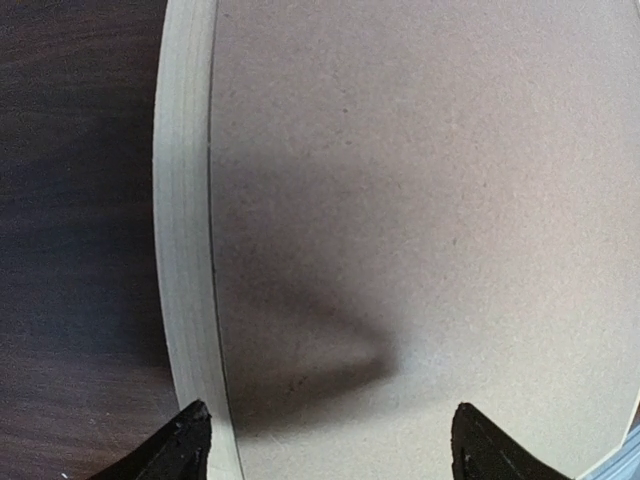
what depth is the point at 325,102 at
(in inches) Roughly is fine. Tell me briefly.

Maybe 4 inches.

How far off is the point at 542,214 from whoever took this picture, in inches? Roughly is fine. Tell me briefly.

5 inches.

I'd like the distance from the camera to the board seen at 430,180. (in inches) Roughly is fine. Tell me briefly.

About 4 inches from the camera.

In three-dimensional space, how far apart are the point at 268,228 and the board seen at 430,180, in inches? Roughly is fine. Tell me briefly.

approx 2 inches

